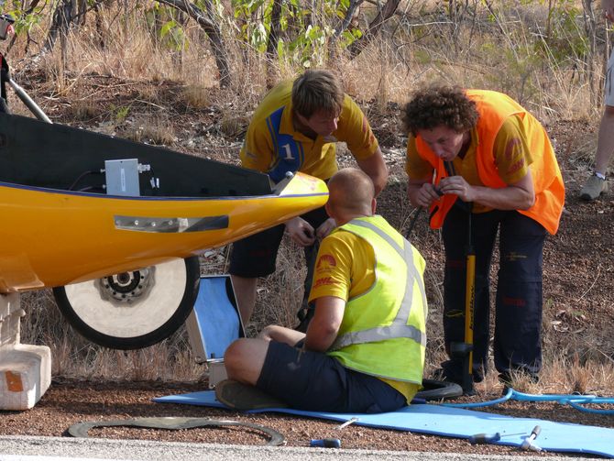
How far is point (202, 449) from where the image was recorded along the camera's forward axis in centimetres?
736

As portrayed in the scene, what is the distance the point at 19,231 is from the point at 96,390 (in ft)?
5.50

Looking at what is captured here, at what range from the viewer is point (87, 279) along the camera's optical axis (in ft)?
30.3

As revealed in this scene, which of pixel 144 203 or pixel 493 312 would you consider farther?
pixel 493 312

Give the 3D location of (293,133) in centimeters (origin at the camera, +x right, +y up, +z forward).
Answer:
(-7, 51, 1062)

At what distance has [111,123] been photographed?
18.3 metres

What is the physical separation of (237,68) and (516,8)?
784 cm

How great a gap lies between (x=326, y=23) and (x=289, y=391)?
463 inches

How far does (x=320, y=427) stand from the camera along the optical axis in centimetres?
847

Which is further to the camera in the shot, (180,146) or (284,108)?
(180,146)

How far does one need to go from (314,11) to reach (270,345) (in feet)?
35.9

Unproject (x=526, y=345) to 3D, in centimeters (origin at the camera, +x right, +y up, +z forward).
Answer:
(112, -59, 1034)

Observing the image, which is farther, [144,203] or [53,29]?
[53,29]

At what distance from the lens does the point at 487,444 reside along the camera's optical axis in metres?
7.95

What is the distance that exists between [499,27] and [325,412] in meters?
14.2

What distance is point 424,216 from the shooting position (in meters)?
16.3

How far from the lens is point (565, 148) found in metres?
17.8

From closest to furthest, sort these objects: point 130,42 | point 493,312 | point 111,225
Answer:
point 111,225
point 493,312
point 130,42

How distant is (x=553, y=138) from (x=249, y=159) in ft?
25.9

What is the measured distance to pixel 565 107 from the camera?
19.3 meters

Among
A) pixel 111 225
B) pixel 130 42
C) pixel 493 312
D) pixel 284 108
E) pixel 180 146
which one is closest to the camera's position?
pixel 111 225

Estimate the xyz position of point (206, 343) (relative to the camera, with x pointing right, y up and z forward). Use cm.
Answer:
(-53, -59, 1067)

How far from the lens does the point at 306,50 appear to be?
1908 cm
